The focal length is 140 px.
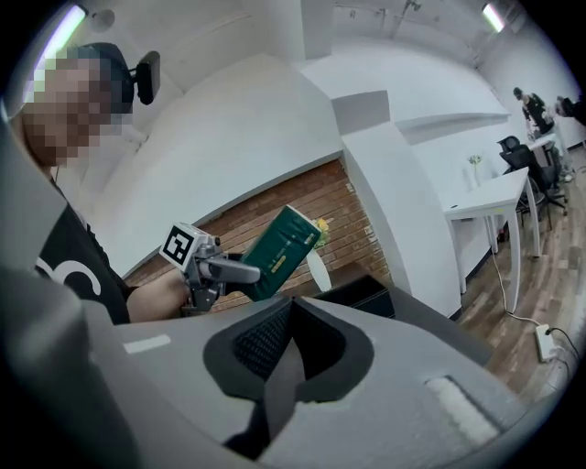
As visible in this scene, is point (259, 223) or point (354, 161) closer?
point (354, 161)

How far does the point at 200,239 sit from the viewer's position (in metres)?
0.207

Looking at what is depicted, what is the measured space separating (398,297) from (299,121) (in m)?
1.028

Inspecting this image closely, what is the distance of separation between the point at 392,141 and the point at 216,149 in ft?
3.717

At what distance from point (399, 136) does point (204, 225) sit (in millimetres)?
1473

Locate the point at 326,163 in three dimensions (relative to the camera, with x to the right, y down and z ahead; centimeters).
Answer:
(21.9, -45.9, 86.7)

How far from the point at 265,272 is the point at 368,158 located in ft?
2.585

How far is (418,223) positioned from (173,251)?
0.989 m

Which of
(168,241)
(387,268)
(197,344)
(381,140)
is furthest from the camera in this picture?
(387,268)

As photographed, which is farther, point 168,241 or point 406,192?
point 406,192

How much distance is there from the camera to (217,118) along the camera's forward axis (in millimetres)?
810

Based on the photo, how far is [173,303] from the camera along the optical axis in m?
0.218

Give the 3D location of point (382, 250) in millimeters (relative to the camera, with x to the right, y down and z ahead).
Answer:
(582, 126, 819)

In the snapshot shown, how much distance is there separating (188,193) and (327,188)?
96.4 cm

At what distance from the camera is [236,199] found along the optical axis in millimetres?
794

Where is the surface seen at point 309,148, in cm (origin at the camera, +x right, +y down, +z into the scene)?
(8.9, -48.8, 74.4)

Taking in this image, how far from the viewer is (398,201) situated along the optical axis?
63.1cm

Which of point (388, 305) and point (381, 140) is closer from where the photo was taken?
point (388, 305)

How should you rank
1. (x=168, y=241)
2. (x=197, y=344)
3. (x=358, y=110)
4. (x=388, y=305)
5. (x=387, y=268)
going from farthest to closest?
1. (x=387, y=268)
2. (x=358, y=110)
3. (x=388, y=305)
4. (x=168, y=241)
5. (x=197, y=344)

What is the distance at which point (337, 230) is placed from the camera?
2.798 ft

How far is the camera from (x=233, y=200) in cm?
79.3

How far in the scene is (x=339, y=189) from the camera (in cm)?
85.6

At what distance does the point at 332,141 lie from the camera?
730 mm
